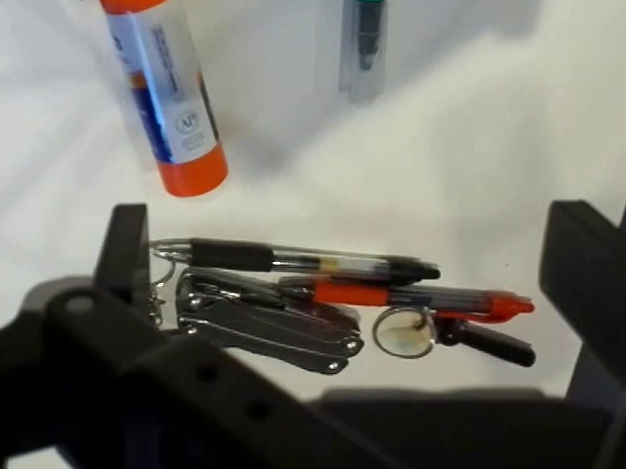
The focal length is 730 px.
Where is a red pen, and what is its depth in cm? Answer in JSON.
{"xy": [413, 296], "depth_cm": 35.7}
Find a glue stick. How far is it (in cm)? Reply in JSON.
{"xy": [163, 72], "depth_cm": 25.5}
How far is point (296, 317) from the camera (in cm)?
33.7
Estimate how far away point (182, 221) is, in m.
0.320
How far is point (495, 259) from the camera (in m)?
0.364
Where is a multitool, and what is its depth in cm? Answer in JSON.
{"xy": [267, 323], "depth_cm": 33.7}
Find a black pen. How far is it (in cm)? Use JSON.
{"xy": [303, 262], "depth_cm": 33.4}
